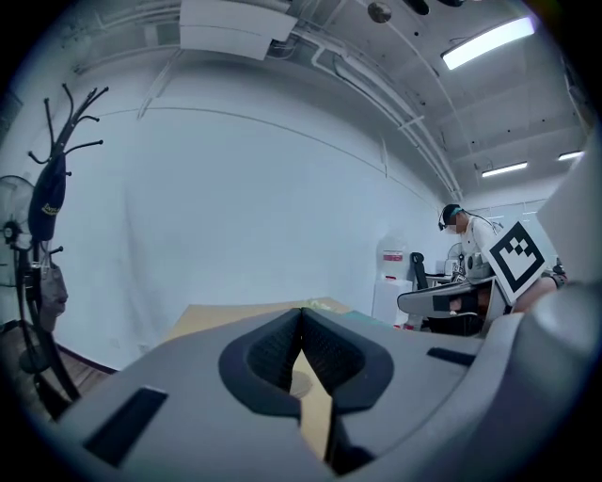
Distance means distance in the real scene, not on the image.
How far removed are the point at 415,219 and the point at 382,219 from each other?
1.144 metres

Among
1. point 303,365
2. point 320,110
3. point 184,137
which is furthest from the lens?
point 320,110

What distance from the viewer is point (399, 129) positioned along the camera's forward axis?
5.144 feet

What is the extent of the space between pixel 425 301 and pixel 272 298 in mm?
1031

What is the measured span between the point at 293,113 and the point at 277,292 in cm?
171.6

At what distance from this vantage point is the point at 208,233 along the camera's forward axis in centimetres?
86.1

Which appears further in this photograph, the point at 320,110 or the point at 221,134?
the point at 320,110

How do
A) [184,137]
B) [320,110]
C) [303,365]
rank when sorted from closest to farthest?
[303,365]
[184,137]
[320,110]

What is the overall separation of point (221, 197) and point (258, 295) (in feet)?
2.461

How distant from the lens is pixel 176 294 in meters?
0.749

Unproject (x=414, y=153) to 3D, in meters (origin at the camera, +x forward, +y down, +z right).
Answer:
(2.501, -1.988, 2.648)

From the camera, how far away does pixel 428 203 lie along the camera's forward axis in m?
2.602

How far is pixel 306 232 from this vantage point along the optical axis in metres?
1.171

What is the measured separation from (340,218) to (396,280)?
945mm

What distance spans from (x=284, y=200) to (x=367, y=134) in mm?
1771

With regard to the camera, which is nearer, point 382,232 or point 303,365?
point 303,365

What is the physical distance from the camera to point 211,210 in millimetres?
872

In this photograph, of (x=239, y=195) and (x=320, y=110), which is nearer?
(x=239, y=195)

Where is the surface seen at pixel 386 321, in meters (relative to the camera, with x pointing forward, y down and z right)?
(1.308, 0.911, 0.944)

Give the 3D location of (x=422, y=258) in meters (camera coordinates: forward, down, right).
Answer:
(1.957, 0.325, 2.053)

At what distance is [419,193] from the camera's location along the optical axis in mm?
2374

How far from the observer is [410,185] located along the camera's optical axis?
2166mm

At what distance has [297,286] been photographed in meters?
1.115
